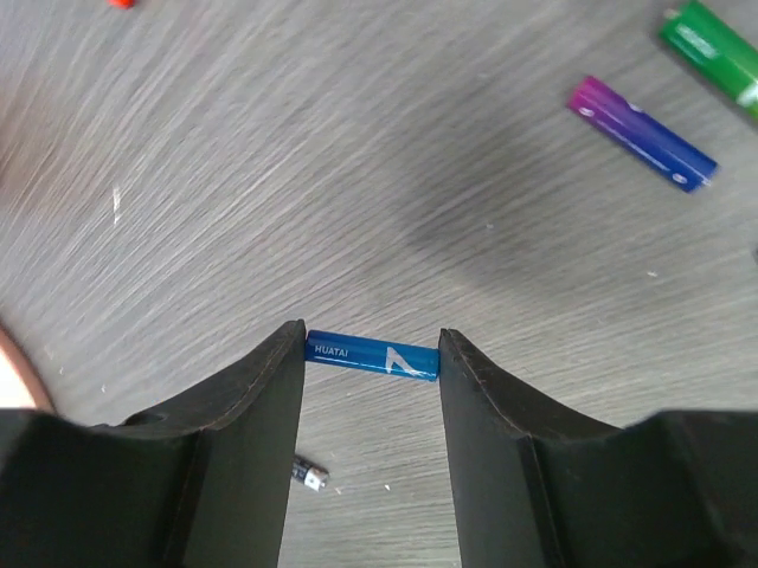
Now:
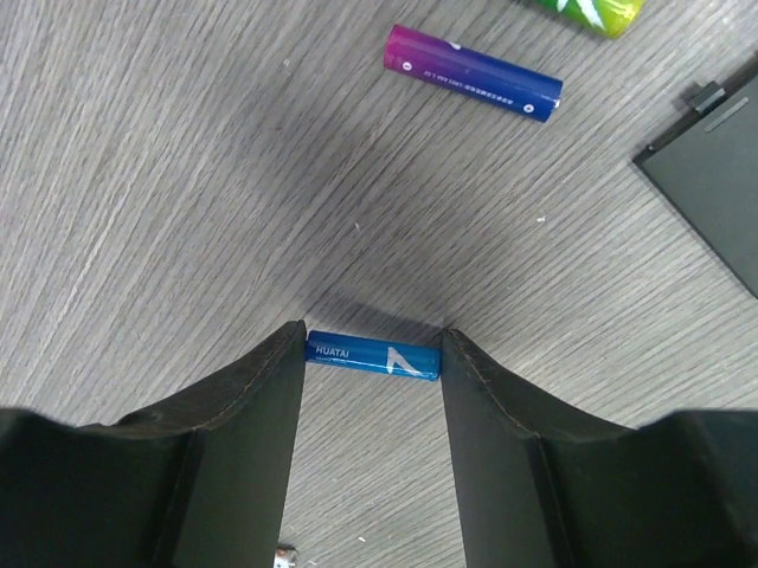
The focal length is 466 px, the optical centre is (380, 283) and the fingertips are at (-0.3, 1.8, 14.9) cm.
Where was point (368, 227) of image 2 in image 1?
[498, 231]
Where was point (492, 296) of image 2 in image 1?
[582, 324]
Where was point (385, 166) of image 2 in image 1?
[532, 185]
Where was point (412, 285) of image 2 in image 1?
[516, 291]
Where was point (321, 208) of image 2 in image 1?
[463, 203]
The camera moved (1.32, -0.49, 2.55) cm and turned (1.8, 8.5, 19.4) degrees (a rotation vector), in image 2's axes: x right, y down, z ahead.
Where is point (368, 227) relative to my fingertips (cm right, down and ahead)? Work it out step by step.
In image 1: (498, 231)
Lens distortion: small
Corrected for the turn = (498, 231) rotated by (-1.8, -8.5, -19.4) degrees = (407, 223)
Shift in x = 407 − 368 = 39 px
Pixels from centre = 407 − 380 = 27 px
Depth = (focal length × move right − pixels from centre × move ahead) ÷ shift = (466 × 1.32 − 27 × 2.55) ÷ 39 = (615.12 − 68.85) ÷ 39 = 546.27 ÷ 39 = 14.0 cm
Right of the camera = (x − centre x) × depth ÷ focal length = (368 − 380) × 14.0 ÷ 466 = -0.4 cm
Down from the camera = (y − centre y) × depth ÷ focal length = (227 − 283) × 14.0 ÷ 466 = -1.7 cm
From the fingertips = (right, down, depth) − fingertips = (-0.4, -1.7, 14.0) − (-0.3, 1.8, 14.9) = (-0.1, -3.5, -0.9) cm
If I closed now, would that point be between the fingertips? no
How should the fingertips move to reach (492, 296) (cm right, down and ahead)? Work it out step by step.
In image 1: (582, 324)
Lens distortion: small, but the parallax is too slight for a reliable depth
Depth ≈ 14.2 cm
Right of the camera = (x − centre x) × depth ÷ focal length = (492 − 380) × 14.2 ÷ 466 = 3.4 cm
Down from the camera = (y − centre y) × depth ÷ focal length = (296 − 283) × 14.2 ÷ 466 = 0.4 cm
From the fingertips = (right, down, depth) − fingertips = (3.4, 0.4, 14.2) − (-0.3, 1.8, 14.9) = (3.7, -1.4, -0.7) cm
If I closed now, would that point be between the fingertips? maybe
